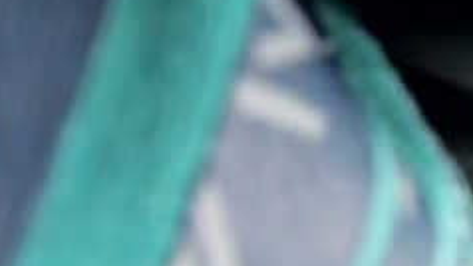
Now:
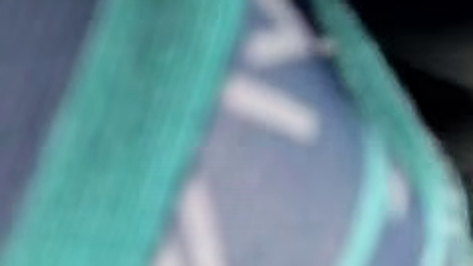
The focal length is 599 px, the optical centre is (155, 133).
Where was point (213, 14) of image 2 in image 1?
moved
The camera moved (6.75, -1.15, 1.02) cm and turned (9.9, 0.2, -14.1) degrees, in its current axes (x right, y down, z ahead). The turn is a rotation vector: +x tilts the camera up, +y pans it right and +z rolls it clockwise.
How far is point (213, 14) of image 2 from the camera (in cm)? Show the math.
Match in image 1: it moved, so can't triangulate
Depth by eye: about 4.5 cm
